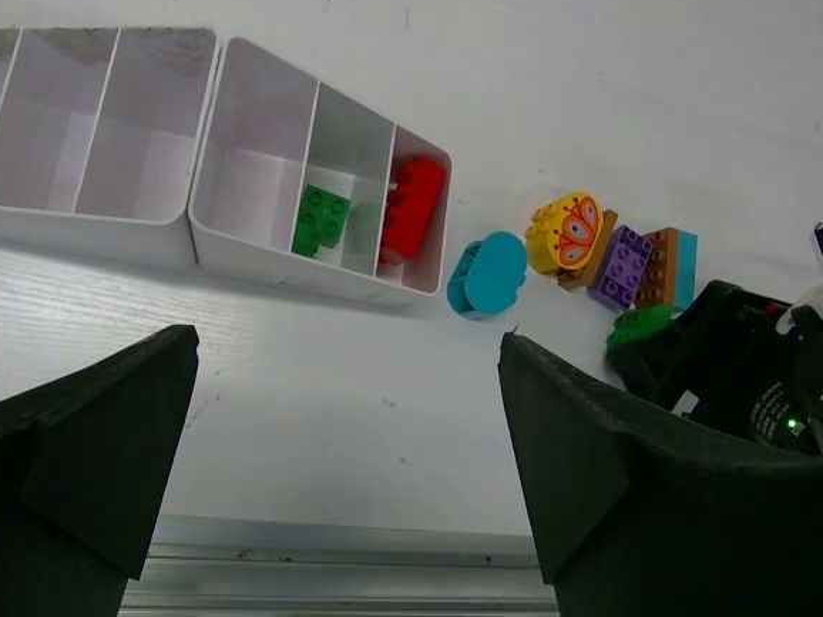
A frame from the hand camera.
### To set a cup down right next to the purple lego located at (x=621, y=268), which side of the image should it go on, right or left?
right

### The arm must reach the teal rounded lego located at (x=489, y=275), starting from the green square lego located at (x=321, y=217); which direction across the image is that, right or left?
right

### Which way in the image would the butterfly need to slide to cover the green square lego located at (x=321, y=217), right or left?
left

